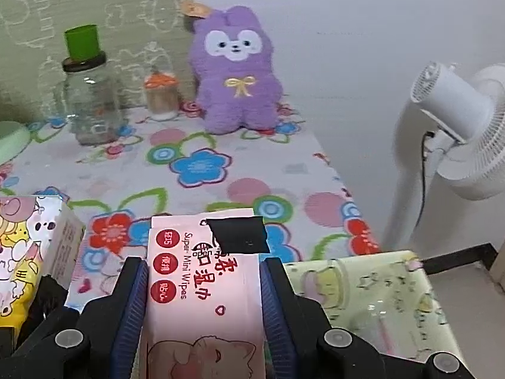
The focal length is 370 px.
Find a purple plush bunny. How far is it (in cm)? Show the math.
Pixel: (230, 56)
Endpoints: (198, 77), (271, 64)
Span in pixels = √((271 − 198)² + (77 − 64)²) = 74 px
True span ≈ 11.8 cm
Depth = focal length × true span ÷ span in pixels = 370 × 11.8 ÷ 74 = 59.0 cm
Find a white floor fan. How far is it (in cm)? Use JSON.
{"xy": [489, 118], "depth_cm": 51.8}
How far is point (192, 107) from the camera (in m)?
0.665
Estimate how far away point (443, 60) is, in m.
0.666
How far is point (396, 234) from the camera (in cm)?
94.8
